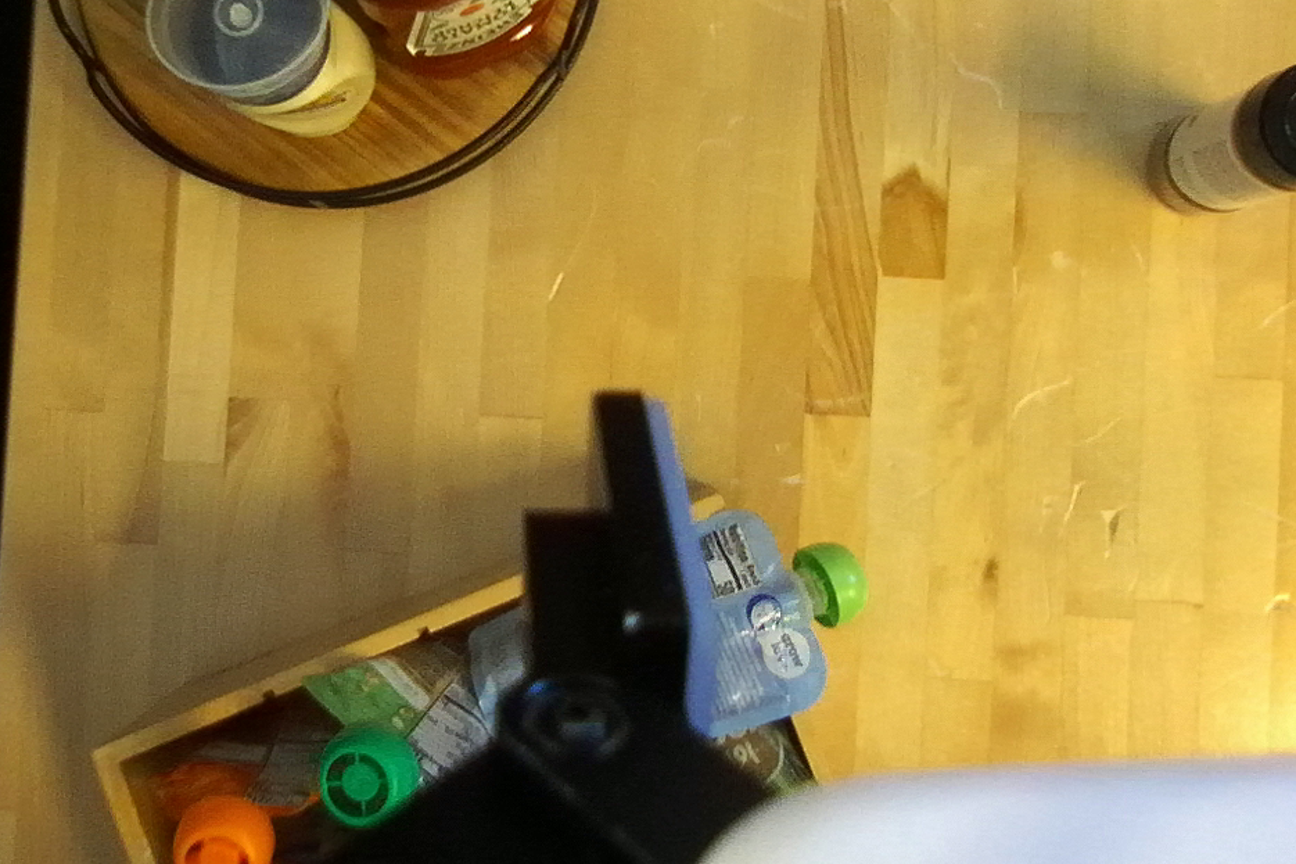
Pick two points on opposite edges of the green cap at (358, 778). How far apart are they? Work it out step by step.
Actual size ≈ 3.6 cm
Edges: (323, 802), (410, 744)
Size in pixels = √((410 − 323)² + (802 − 744)²) = 105 px
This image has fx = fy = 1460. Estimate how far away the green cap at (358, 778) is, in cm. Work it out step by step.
Depth = focal length × actual size / size in pixels = 1460 × 3.6 / 105 = 50.1 cm
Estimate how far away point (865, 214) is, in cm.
63.0
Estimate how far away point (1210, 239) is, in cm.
61.7
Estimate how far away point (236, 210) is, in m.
0.66
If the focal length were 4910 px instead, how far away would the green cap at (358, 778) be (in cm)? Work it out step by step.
Depth = focal length × actual size / size in pixels = 4910 × 3.6 / 105 = 168.3 cm
